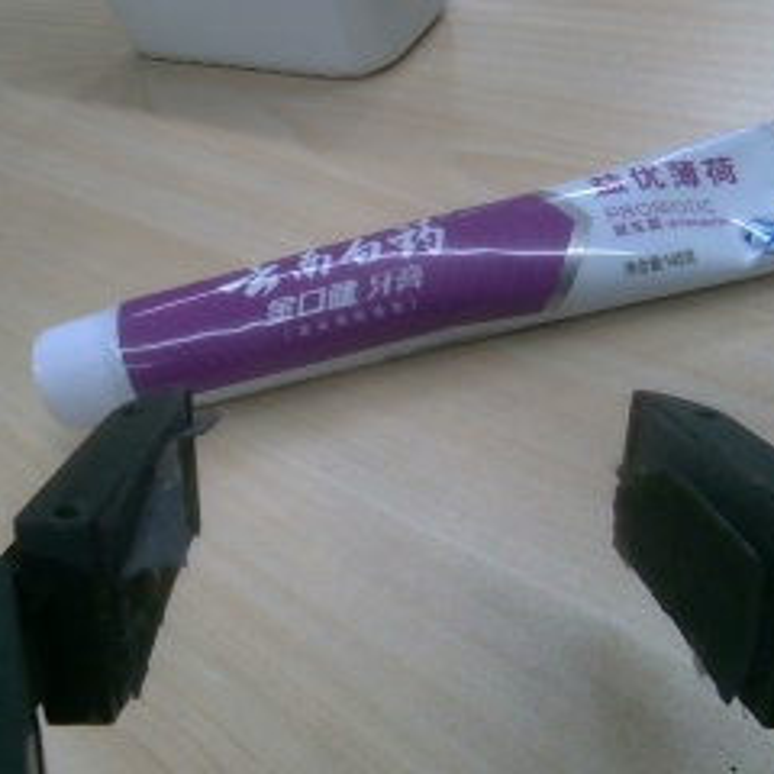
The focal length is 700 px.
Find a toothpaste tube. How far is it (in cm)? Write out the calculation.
Pixel: (449, 275)
Opposite edges: (433, 216), (460, 336)
Size in pixels = √((460 − 433)² + (336 − 216)²) = 123 px
Physical size ≈ 2.9 cm
Depth = focal length × physical size / size in pixels = 700 × 2.9 / 123 = 16.5 cm
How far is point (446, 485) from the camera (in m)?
0.157
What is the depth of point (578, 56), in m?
0.242
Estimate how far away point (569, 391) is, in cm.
16.4
